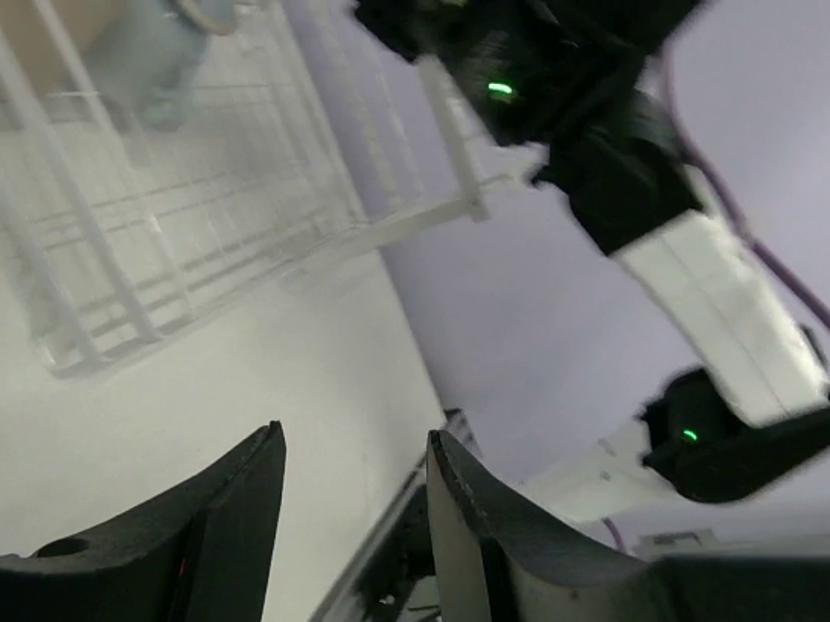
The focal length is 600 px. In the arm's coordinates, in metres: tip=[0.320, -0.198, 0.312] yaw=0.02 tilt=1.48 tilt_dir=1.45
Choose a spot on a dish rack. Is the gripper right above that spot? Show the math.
Dish rack: pixel (121, 229)
Where the gripper would land: left of the picture
Error right in the picture ≈ 0.063 m
Error up in the picture ≈ 0.271 m
Picture right, in the arm's axes = (cos(yaw), sin(yaw)) = (cos(0.02), sin(0.02)) = (1.000, 0.020)
Picture up, in the arm's axes = (-sin(yaw), cos(yaw)) = (-0.020, 1.000)
Move = error right · picture right + error up · picture up = 0.063 · (1.000, 0.020) + 0.271 · (-0.020, 1.000) = (0.058, 0.272) m
New position = tip + move = (0.320, -0.198) + (0.058, 0.272) = (0.378, 0.074) m
Distance to move = √(0.058² + 0.272²) = 0.278 m
Lined up (within 0.02 m)? 0.278 ≥ 0.02, so no
